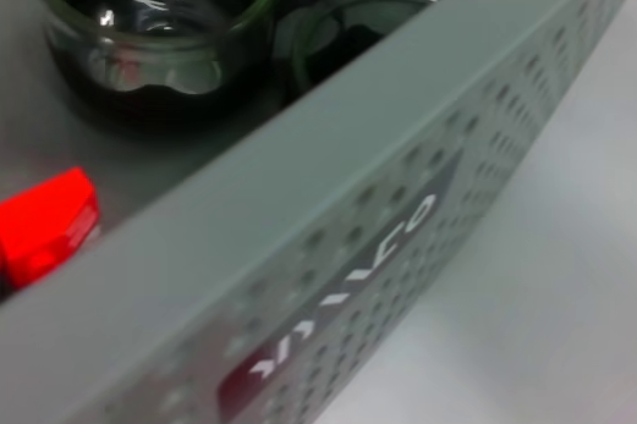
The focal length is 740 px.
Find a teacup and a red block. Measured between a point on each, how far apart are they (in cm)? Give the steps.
Teacup: pixel (157, 15), depth ~ 27.0 cm
Red block: pixel (40, 225), depth ~ 21.0 cm
Difference across the image ~ 7.6 cm
Depth difference = 27.0 - 21.0 = 6.0 cm
Straight-line distance = sqrt(difference across the image**2 + depth difference**2) = sqrt(7.6**2 + 6.0**2) = 9.7 cm
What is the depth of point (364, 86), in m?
0.072
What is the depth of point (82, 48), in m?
0.219
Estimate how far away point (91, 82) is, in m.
0.231
